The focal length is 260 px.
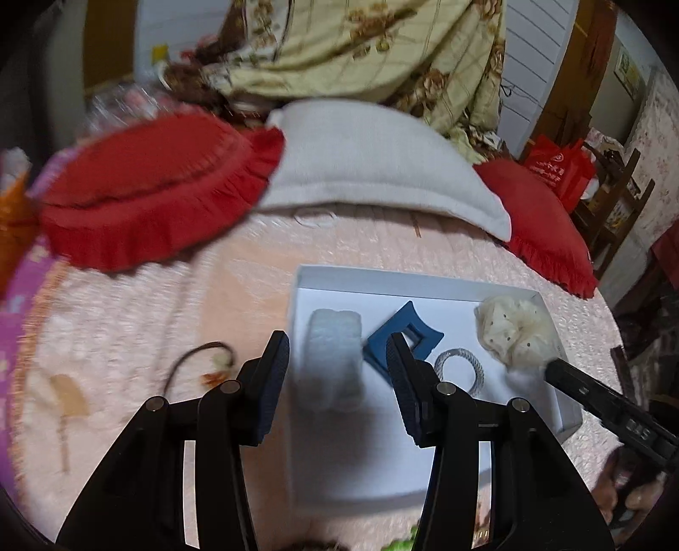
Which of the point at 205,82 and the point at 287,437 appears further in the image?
the point at 205,82

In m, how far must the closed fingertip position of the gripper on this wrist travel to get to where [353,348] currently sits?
0.07

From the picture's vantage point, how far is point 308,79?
23.16 inches

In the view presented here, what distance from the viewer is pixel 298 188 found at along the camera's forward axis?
0.30 m

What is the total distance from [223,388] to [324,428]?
0.14m

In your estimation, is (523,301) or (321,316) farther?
(523,301)

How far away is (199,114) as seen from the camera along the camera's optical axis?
0.998 feet

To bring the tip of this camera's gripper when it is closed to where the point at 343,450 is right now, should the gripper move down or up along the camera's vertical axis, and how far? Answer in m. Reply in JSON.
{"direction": "down", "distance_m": 0.099}

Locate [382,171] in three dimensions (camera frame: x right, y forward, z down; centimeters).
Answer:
(5.9, 30.9, -13.5)

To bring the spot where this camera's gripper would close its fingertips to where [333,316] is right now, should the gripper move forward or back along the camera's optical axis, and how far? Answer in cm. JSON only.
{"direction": "forward", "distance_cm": 7.5}

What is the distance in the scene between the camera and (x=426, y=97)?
66.2 cm

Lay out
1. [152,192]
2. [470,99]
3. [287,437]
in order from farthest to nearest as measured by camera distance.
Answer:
[470,99] > [152,192] > [287,437]

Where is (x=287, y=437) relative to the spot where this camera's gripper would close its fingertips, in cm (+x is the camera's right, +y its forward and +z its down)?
(-3.7, 4.0, 8.7)

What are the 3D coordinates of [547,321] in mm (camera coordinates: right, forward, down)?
(291, 270, 61)

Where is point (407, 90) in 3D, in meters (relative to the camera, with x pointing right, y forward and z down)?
(0.228, 0.658, -0.602)

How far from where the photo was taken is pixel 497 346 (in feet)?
0.79

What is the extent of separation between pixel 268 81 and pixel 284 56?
0.15 m

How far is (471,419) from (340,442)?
147mm

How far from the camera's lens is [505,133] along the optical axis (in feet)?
2.90

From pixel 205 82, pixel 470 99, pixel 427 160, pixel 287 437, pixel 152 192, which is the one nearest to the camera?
pixel 287 437

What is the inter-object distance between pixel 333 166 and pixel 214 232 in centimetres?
16.1

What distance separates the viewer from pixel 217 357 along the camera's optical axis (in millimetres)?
195

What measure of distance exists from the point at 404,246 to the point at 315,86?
1.832 ft

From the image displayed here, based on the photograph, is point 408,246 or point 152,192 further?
point 408,246

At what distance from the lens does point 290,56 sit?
0.56 metres

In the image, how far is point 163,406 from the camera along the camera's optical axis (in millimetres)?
63

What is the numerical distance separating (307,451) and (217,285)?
0.17 meters
